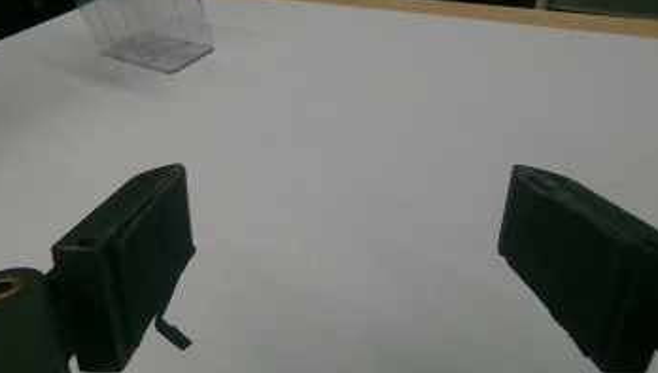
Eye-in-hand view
The surface at <84, 197> is how far from the camera? Write numbers in words. Answer: Twenty-five centimetres.
The surface at <588, 120> is how far from the camera? Write numbers in words. Answer: Twenty-seven centimetres.
The surface at <248, 118> is how far from the camera? Write numbers in words. Answer: Thirty-one centimetres.
